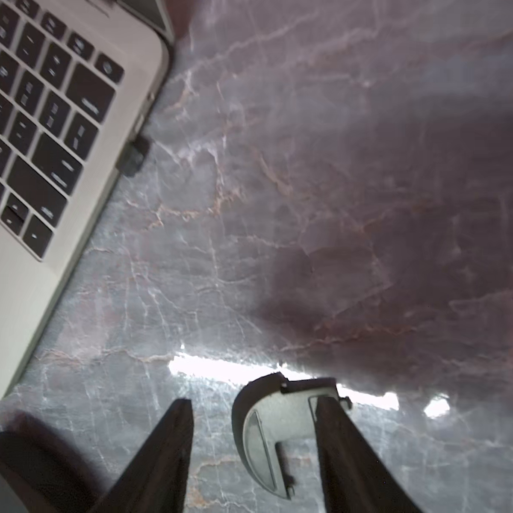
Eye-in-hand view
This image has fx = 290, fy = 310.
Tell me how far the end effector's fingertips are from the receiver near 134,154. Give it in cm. 11.2cm from the fingertips.
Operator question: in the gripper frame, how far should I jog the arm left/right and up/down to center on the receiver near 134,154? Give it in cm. The gripper should go 5.4cm left and 6.6cm up.
